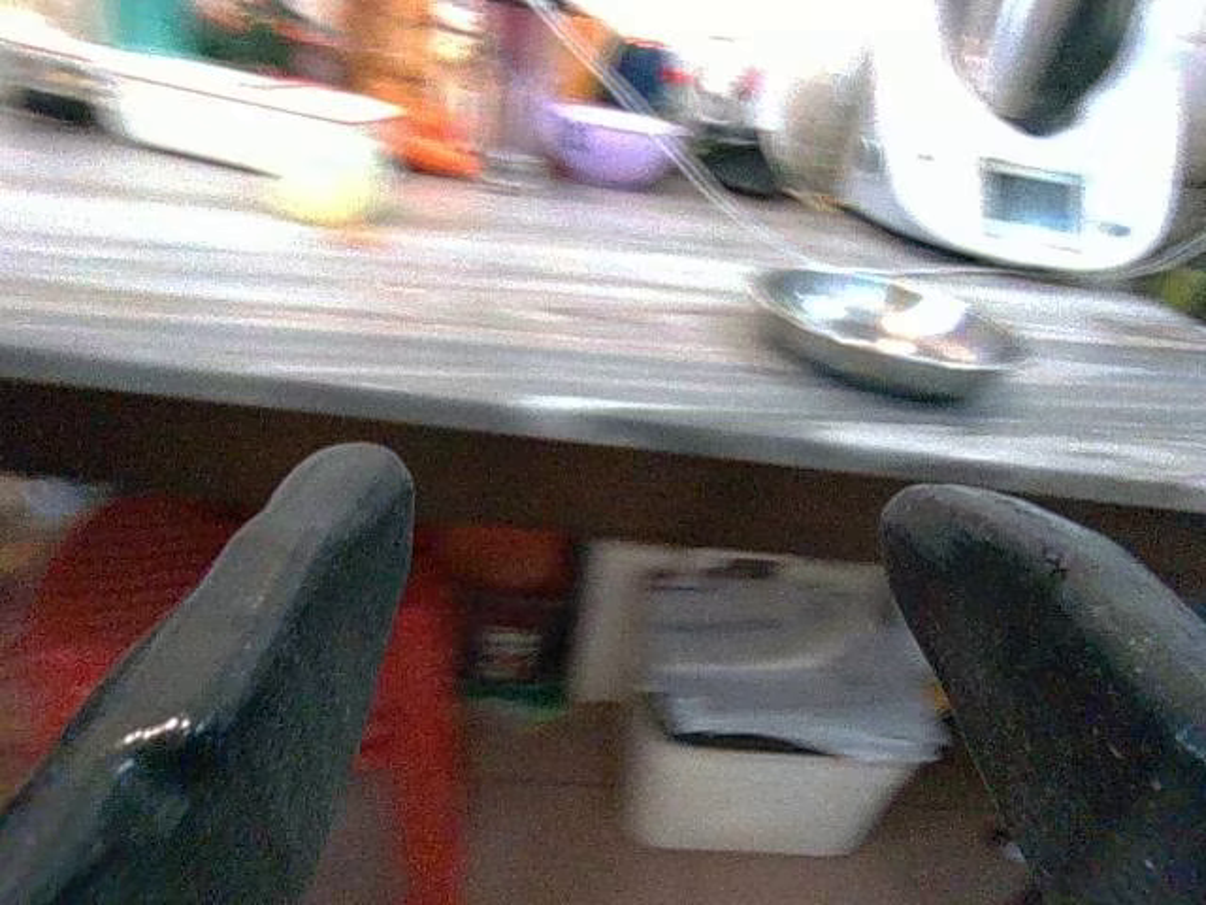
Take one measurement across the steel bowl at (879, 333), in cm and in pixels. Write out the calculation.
Physical size ≈ 14.3 cm
Edges: (764, 308), (1016, 363)
Size in the image = √((1016 - 764)² + (363 - 308)²) = 258 px
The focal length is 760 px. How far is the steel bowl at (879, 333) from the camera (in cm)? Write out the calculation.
Depth = focal length × physical size / size in the image = 760 × 14.3 / 258 = 42.1 cm
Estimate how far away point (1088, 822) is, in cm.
6.7
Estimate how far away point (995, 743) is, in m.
0.080
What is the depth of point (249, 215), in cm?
50.3
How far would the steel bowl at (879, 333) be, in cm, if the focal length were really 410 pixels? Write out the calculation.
Depth = focal length × physical size / size in the image = 410 × 14.3 / 258 = 22.7 cm
